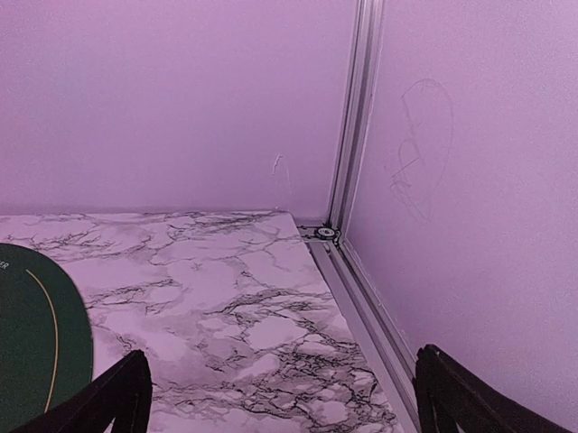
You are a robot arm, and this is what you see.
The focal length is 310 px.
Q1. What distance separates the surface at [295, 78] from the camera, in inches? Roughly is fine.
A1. 17 inches

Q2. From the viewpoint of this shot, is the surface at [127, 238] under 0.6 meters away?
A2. yes

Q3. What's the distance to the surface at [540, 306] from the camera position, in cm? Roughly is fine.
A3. 16 centimeters

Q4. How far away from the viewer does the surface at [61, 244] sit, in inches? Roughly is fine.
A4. 14 inches

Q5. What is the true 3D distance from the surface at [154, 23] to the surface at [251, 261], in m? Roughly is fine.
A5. 0.35 meters

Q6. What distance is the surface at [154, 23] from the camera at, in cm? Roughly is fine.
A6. 35 centimeters

